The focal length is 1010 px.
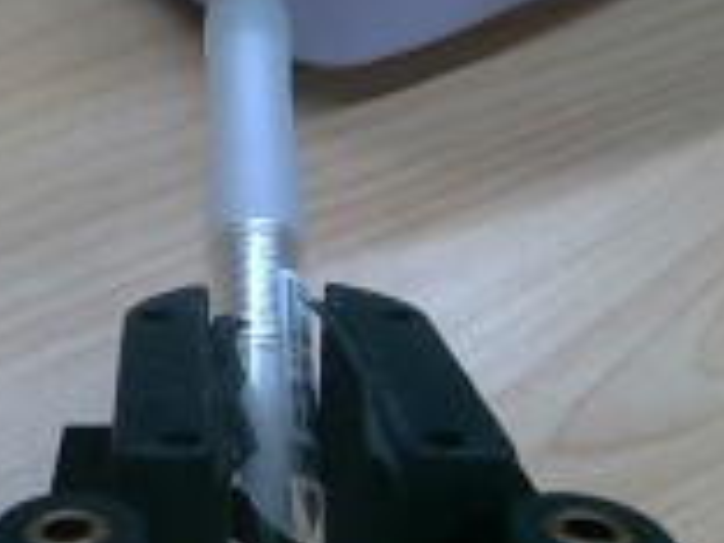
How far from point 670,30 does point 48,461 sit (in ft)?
0.54

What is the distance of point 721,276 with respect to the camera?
19.1 centimetres

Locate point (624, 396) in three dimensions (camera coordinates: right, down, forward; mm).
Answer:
(41, 20, 171)

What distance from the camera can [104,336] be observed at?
158 mm

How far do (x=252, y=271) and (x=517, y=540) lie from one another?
0.188 feet

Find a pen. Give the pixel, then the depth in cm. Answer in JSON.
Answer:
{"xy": [252, 150], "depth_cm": 13.9}

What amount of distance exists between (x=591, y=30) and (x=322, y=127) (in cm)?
6.9

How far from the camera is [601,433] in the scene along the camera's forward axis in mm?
165

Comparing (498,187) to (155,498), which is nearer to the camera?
(155,498)

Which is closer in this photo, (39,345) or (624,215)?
(39,345)

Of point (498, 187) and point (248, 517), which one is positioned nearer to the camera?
point (248, 517)

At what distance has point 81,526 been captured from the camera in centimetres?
7.1

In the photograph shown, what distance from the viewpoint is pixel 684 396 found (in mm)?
173

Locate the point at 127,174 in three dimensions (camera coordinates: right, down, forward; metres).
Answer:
(-0.043, -0.018, 0.181)

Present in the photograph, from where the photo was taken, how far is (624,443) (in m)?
0.17

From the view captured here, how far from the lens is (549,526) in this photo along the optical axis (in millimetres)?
75

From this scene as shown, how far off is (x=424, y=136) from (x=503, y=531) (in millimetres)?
133

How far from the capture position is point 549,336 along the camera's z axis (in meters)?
0.18
